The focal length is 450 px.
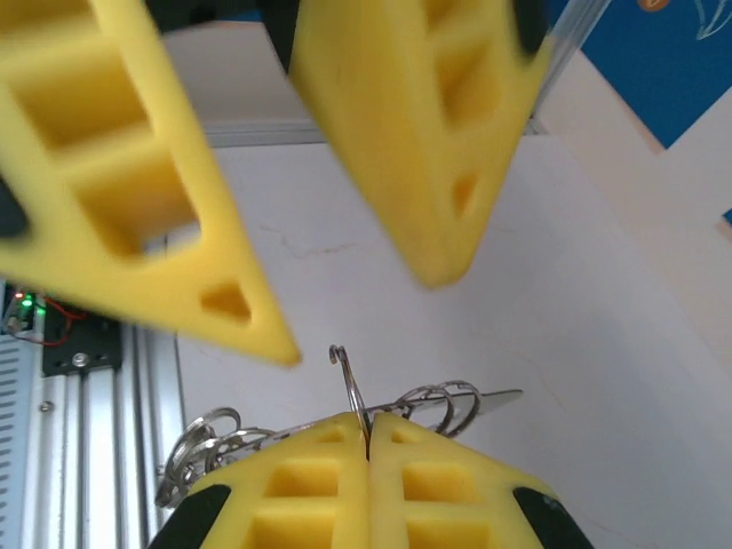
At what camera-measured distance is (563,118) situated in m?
0.83

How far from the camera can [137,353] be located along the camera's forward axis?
471 millimetres

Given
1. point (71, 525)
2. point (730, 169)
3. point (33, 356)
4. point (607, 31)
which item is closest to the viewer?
point (71, 525)

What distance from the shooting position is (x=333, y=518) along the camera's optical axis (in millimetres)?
58

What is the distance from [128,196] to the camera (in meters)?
0.05

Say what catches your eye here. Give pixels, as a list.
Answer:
- keyring (353, 391)

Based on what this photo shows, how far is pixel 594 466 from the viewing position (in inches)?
19.96

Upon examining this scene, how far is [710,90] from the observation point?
594 millimetres

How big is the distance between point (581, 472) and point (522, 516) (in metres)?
0.53

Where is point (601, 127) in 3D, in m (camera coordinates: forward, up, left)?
(0.759, 0.250, -0.404)

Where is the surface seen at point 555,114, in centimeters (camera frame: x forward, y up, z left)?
(85.0, 30.4, -36.4)

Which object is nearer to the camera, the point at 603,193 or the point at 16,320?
the point at 16,320

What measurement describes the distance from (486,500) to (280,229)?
552mm

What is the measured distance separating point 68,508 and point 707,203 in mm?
825

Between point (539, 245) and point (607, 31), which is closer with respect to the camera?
point (539, 245)

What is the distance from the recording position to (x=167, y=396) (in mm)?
453

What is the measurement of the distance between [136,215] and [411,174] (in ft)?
0.13

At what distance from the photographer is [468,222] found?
67 mm
